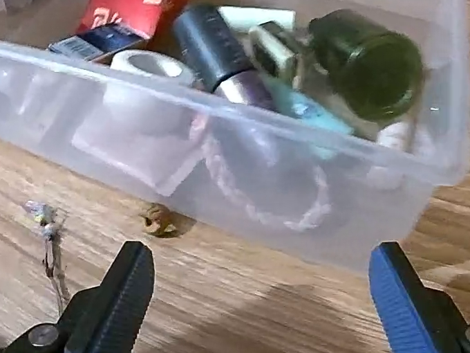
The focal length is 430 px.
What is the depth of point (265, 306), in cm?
15.2
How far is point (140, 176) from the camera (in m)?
0.171
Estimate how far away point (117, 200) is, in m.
0.186
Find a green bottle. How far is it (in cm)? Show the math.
Position in the image: (375, 68)
Edge pixels: (330, 84), (408, 37)
Size in the image = sqrt((408 - 330)^2 + (84 - 37)^2) = 91 px
Real size ≈ 4.0 cm
Depth = focal length * real size / size in the image = 430 * 4.0 / 91 = 18.9 cm
